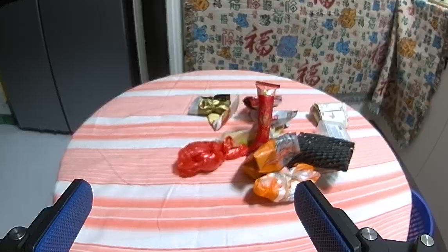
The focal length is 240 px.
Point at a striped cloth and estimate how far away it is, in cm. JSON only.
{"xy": [194, 245], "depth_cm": 25.3}
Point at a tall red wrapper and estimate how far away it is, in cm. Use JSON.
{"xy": [264, 112], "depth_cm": 36.3}
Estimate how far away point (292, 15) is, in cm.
80.4
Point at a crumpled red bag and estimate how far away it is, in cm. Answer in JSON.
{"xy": [200, 157], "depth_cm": 34.2}
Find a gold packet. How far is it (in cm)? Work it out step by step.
Position in the image: (214, 107)
Edge pixels: (199, 96), (230, 115)
Apparent span = sqrt((230 - 199)^2 + (115 - 96)^2) = 36 px
Real span: about 7.6 cm
Depth = focal length * real span / apparent span = 240 * 7.6 / 36 = 50.7 cm
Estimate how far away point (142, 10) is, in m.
0.792
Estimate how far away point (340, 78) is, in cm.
92.4
